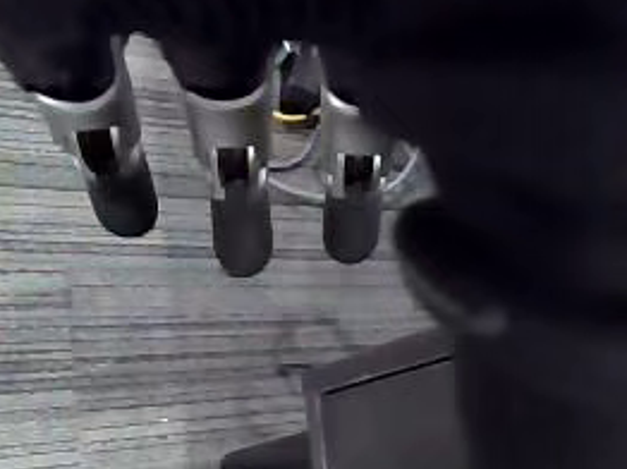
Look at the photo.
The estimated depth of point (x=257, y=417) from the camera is sixty-two centimetres.
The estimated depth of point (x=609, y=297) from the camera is six centimetres.
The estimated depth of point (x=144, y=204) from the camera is eighteen centimetres.
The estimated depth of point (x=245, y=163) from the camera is sixteen centimetres.
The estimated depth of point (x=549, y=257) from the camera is six centimetres.
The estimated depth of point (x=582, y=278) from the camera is six centimetres.
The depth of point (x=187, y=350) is sixty-one centimetres.
